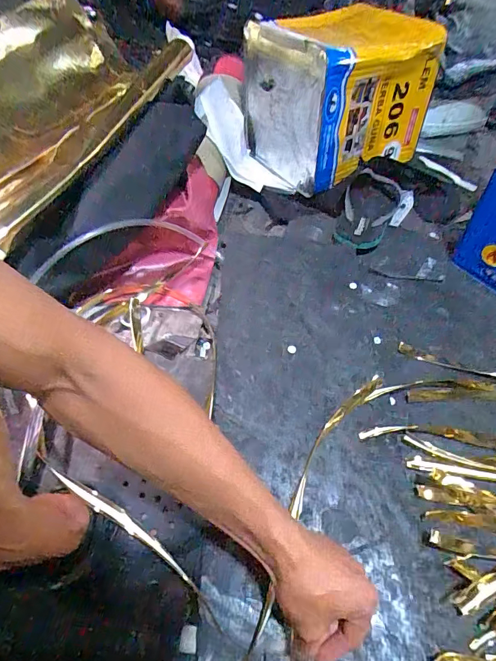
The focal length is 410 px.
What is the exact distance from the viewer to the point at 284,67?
2.251 feet

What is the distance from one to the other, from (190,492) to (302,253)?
1.538 ft

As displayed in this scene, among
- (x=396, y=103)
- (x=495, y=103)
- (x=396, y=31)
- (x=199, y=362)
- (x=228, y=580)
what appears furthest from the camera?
(x=495, y=103)

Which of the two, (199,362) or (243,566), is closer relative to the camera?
(243,566)

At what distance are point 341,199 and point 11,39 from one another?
2.267 ft

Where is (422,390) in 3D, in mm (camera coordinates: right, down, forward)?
(234, 81, 542)

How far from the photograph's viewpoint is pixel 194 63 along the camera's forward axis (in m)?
0.93

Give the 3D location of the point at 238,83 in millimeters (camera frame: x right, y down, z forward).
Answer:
(-18, -484, 809)

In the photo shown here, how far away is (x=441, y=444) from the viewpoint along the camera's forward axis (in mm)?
505

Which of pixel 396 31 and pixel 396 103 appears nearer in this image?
pixel 396 31

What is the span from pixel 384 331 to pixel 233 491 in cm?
38.5

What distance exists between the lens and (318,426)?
1.710ft

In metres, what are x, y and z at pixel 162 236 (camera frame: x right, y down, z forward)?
(-0.142, -0.156, 0.680)

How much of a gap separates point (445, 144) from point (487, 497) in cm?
81.3

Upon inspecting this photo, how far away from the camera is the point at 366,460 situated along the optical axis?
496mm

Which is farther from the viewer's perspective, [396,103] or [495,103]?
[495,103]

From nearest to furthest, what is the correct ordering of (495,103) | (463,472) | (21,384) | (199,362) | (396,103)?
(21,384) < (463,472) < (199,362) < (396,103) < (495,103)

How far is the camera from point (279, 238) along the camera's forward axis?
71.5 cm

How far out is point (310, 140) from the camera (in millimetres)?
757

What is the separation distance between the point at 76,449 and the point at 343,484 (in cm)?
34.5

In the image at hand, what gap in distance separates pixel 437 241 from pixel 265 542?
2.058 ft

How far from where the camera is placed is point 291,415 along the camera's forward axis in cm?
53.1

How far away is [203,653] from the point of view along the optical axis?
1.342ft
